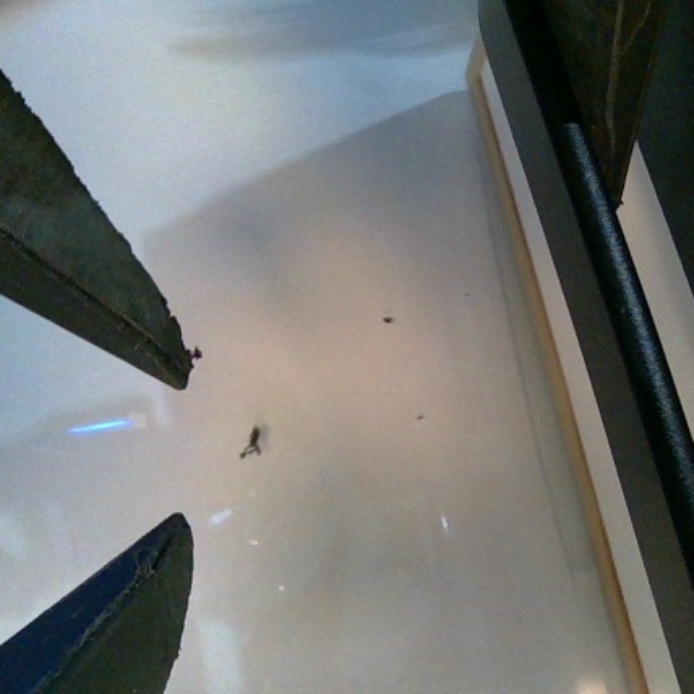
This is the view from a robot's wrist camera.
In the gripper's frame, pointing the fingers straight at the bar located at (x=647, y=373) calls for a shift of 0.03 meters right and 0.03 meters up.
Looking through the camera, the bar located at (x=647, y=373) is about 0.09 meters away.
